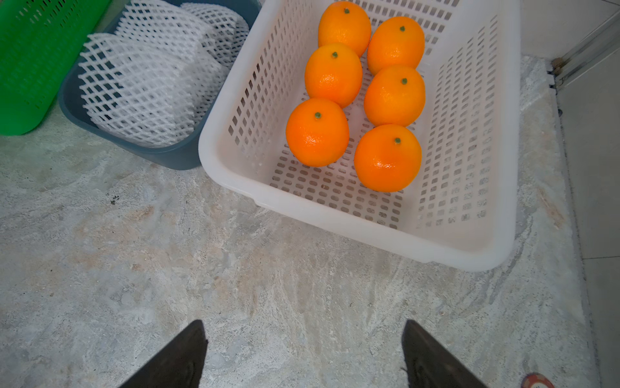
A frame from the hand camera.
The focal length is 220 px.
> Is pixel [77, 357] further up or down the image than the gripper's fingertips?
down
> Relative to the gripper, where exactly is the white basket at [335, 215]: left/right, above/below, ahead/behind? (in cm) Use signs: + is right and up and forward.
+2.6, +0.4, +8.9
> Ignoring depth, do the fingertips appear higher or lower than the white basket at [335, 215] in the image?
lower
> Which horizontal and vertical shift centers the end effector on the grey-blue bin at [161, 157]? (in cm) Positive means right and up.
-15.3, +2.6
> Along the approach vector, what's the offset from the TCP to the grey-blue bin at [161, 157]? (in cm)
17.0
